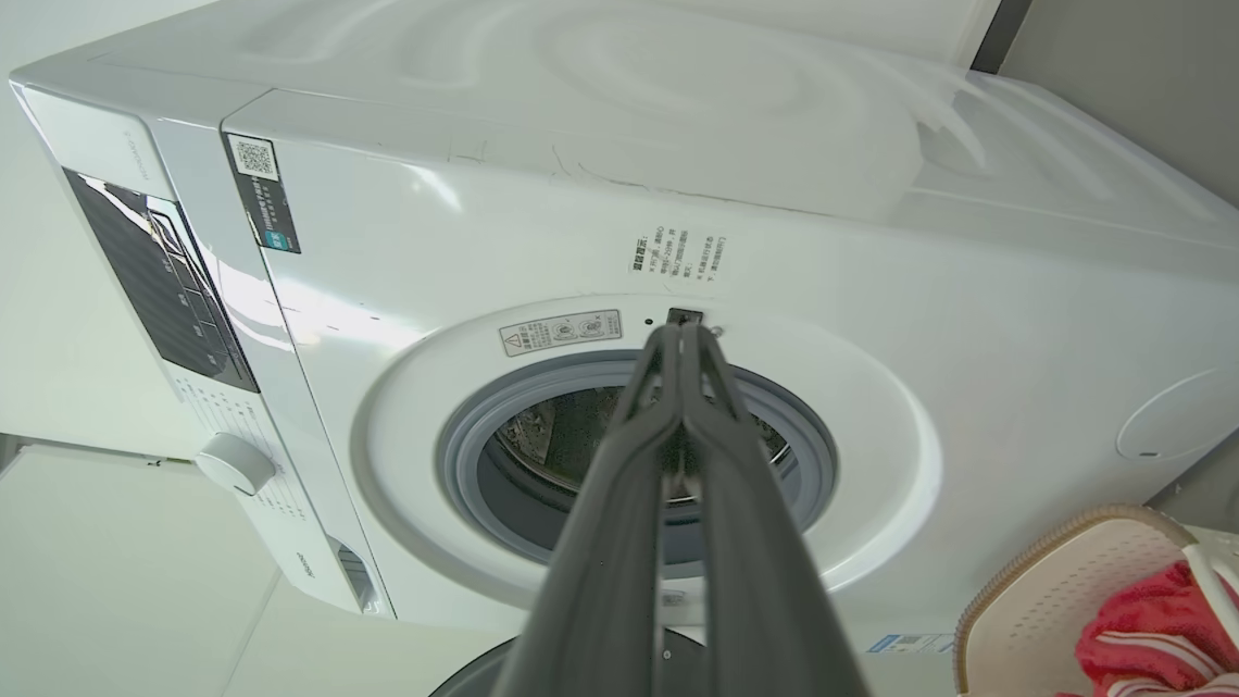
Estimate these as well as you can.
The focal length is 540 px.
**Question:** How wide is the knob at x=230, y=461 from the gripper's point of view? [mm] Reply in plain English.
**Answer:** The true width of the knob at x=230, y=461 is 51 mm.

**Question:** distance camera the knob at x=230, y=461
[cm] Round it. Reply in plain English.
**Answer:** Measured from the camera, the knob at x=230, y=461 is 41 cm away.

